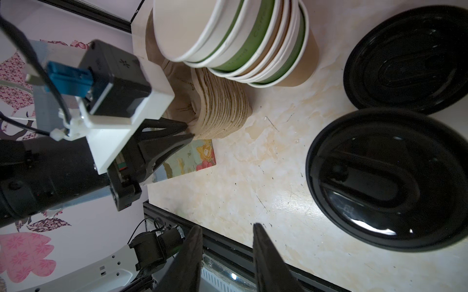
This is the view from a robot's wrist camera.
### Along the tool's pointing axis, how far past the tip is the loose lid at x=410, y=58?
11.1 cm.

### If the gripper were to line up with the loose lid at x=410, y=58, would it shift left or right?
Right.

